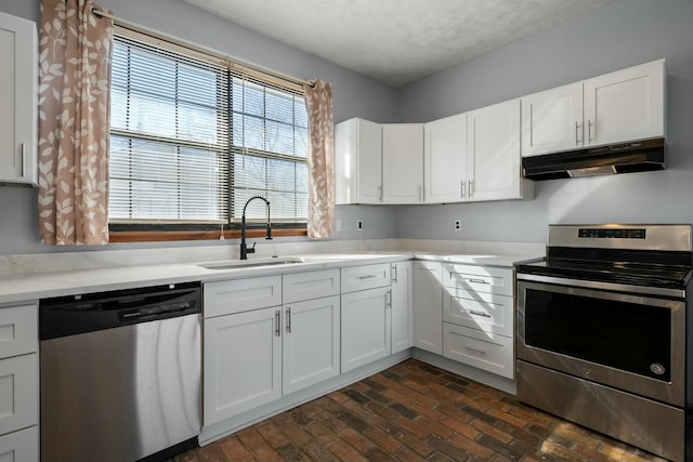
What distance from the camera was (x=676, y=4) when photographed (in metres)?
2.30

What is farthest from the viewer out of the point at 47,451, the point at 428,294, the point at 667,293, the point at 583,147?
the point at 428,294

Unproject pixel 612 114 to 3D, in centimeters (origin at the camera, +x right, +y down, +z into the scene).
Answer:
(169, -74, 223)

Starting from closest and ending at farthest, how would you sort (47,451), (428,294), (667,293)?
(47,451), (667,293), (428,294)

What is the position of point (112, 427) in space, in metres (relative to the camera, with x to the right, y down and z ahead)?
(-1.07, 0.90, 1.61)

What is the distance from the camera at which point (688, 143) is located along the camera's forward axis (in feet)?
7.30

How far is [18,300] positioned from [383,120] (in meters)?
3.42

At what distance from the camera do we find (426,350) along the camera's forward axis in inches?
118

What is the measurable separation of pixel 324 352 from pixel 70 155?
1.94 metres

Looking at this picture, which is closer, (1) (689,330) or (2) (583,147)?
(1) (689,330)

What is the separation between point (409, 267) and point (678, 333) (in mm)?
1702

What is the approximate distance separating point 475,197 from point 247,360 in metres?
2.19

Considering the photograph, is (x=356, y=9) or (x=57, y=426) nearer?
(x=57, y=426)

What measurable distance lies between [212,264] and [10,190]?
1116 millimetres

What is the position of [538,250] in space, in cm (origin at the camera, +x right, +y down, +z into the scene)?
(157, 16, 287)

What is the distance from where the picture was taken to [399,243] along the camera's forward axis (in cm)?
400

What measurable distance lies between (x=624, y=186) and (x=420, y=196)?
154cm

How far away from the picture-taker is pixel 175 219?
8.09 ft

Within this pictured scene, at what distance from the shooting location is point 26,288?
4.79 feet

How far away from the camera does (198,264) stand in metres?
2.35

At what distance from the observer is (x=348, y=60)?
133 inches

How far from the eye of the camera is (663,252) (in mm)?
2234

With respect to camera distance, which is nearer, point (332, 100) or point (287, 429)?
point (287, 429)
